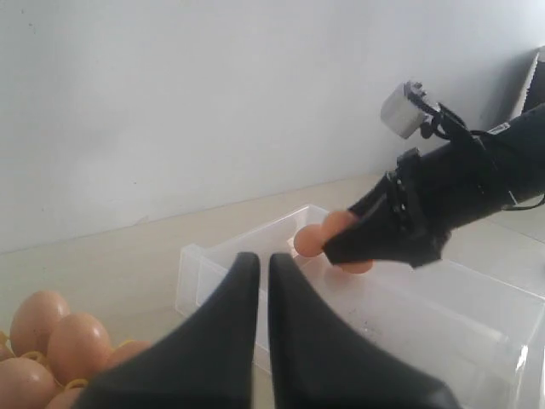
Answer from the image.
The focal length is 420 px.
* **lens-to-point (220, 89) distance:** 24.4 in
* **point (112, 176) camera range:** 22.4 in
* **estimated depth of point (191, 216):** 26.6 in
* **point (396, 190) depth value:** 14.2 in
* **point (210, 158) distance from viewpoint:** 26.0 in
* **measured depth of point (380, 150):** 36.9 in
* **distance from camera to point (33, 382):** 10.7 in
